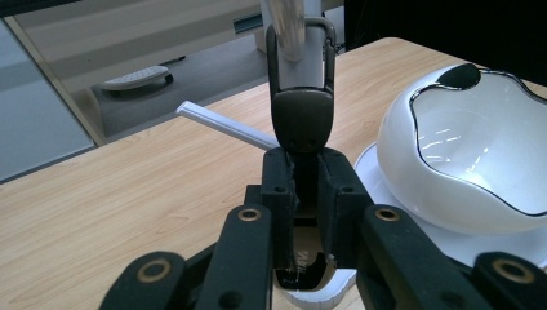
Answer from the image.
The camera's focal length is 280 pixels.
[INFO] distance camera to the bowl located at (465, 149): 26 centimeters
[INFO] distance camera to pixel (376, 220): 7 centimeters
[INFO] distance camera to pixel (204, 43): 137 centimeters
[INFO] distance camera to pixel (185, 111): 12 centimeters
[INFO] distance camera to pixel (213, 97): 163 centimeters
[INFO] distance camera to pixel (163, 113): 158 centimeters
